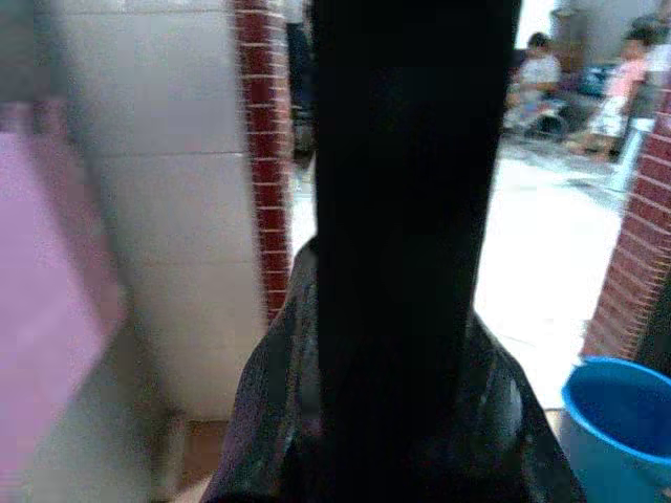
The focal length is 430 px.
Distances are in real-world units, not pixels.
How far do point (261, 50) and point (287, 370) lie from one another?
769 millimetres

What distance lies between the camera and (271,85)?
759 mm

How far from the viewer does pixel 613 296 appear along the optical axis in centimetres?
112.0

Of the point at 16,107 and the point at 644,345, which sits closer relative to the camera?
the point at 16,107

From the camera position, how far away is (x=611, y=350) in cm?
113.2

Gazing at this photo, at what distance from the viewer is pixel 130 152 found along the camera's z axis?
81.5 centimetres

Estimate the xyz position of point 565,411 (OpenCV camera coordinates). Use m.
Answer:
(0.453, 0.318, 0.852)

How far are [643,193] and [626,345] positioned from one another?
38.7cm

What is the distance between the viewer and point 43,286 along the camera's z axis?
600 mm

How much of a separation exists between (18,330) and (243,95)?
0.50 metres

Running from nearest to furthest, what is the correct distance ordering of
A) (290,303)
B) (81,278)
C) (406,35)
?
(406,35) → (290,303) → (81,278)

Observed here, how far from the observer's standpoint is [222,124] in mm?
793

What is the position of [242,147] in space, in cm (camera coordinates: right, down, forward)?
(-18.0, -19.7, 81.2)

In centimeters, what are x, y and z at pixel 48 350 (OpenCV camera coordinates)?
(-40.7, 14.0, 60.5)

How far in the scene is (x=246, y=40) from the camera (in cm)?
72.2

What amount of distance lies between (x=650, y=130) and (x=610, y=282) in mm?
389

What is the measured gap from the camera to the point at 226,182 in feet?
2.77

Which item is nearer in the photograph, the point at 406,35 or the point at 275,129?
the point at 406,35

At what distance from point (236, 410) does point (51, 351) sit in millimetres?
682

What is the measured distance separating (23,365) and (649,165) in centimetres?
126.5

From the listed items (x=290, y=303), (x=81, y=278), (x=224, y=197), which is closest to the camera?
(x=290, y=303)

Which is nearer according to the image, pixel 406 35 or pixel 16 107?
pixel 406 35

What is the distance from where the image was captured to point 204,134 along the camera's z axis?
80.3 cm
